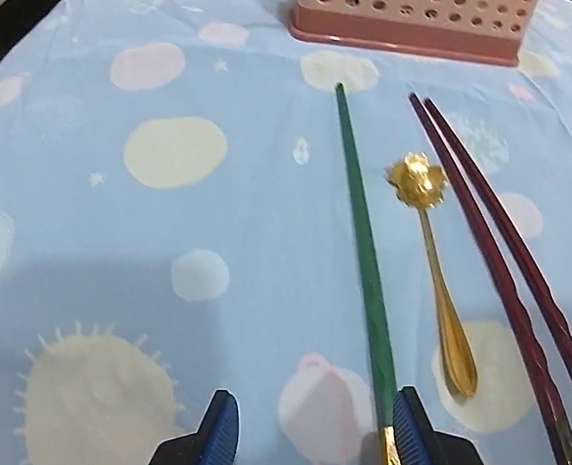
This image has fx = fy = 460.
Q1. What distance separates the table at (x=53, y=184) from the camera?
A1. around 8.2 in

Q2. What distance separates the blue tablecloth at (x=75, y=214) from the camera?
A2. around 7.7 in

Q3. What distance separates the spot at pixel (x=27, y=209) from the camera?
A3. around 7.8 in

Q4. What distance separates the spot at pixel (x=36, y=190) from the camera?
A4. around 8.1 in

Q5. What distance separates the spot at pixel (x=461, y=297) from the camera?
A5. around 7.0 in

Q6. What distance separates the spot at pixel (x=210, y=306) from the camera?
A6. around 6.7 in

